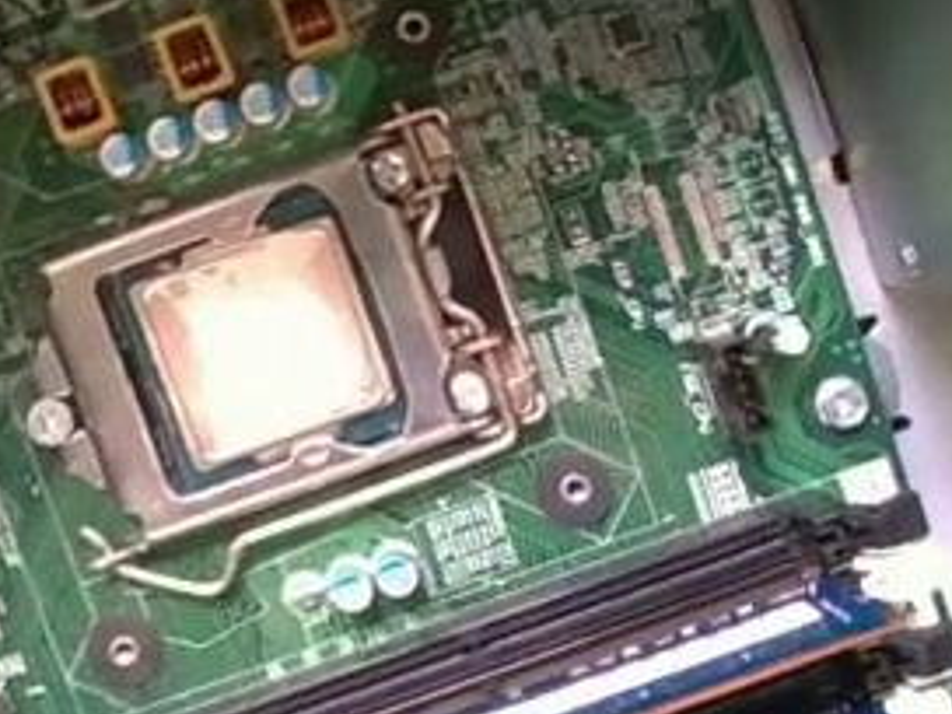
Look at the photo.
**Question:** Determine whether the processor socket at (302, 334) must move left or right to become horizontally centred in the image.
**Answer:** right

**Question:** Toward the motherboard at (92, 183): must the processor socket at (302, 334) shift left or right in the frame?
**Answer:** left

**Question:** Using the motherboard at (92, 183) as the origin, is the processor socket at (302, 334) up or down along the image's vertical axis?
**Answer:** down

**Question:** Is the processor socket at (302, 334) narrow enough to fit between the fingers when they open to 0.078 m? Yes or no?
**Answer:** yes

